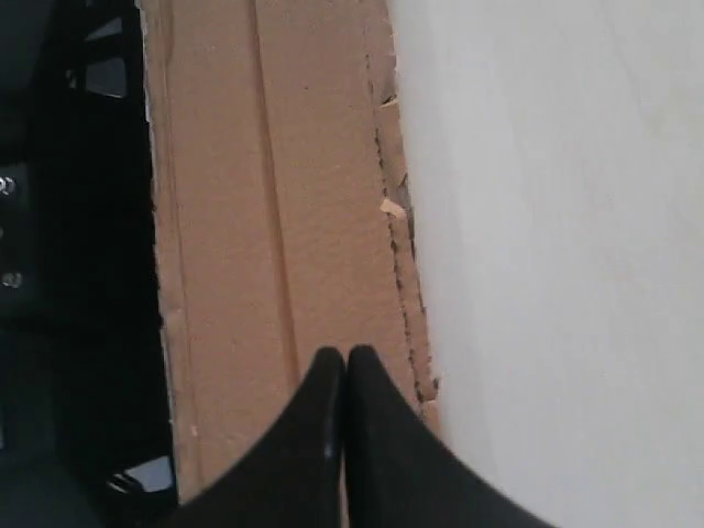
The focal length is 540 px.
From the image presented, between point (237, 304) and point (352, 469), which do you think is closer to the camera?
point (352, 469)

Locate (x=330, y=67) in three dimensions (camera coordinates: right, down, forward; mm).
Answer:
(-10, -90, 282)

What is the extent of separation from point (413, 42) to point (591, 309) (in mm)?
162

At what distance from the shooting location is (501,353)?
249 mm

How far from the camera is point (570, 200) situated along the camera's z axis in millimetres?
251

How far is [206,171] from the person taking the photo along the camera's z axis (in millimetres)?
289

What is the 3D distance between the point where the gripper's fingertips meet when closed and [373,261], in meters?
0.144

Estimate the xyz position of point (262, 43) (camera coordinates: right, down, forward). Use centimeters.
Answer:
(-4.7, -10.7, 29.3)

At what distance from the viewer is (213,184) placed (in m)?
0.287

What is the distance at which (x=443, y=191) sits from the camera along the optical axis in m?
0.265

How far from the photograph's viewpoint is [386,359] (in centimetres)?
25.2

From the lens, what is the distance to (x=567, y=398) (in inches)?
9.54

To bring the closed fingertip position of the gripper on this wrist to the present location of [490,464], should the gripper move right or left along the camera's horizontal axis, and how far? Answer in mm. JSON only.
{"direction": "right", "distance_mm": 63}

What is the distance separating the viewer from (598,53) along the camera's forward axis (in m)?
0.264

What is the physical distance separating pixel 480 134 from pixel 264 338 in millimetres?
146

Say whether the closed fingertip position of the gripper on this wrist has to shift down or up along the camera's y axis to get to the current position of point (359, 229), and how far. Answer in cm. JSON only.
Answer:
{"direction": "up", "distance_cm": 3.8}

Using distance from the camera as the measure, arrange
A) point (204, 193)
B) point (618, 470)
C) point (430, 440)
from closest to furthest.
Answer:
point (430, 440) < point (618, 470) < point (204, 193)

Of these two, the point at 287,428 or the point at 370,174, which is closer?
the point at 287,428

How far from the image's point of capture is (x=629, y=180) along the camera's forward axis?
0.246 meters

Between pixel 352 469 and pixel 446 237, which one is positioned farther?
pixel 446 237

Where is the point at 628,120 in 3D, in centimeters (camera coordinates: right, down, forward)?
(12.8, -5.6, 25.1)

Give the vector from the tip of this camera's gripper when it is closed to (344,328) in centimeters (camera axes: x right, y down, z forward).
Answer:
(-0.2, 0.9, 13.9)

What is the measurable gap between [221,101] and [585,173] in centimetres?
18.7

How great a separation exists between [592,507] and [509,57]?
0.698ft

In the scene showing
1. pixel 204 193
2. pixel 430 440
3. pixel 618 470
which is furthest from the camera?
pixel 204 193

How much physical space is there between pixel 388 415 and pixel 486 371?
0.175 metres

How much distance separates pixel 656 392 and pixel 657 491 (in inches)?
1.65
